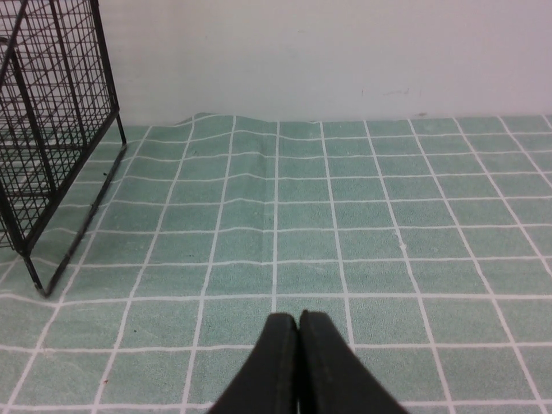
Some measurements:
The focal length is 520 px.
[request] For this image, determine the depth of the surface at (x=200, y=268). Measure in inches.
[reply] 15.2in
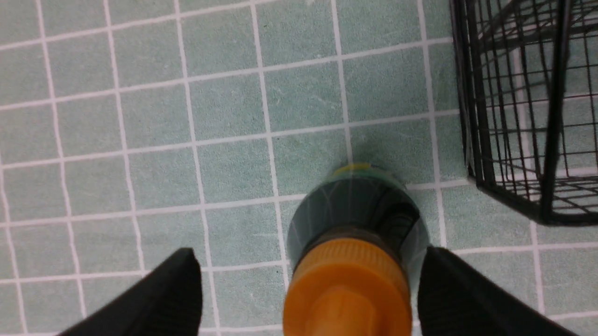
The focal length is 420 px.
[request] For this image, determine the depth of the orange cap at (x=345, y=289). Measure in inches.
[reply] 3.7in
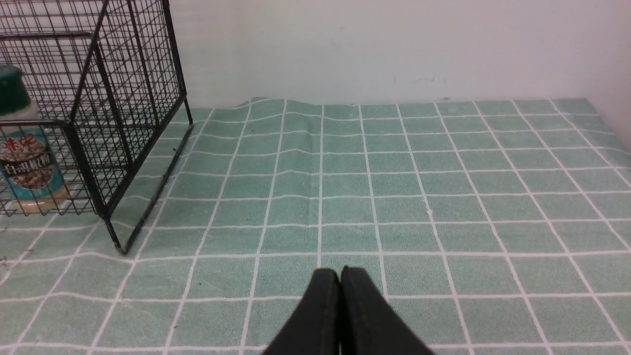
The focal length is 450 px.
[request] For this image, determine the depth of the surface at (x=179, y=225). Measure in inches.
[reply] 15.6in
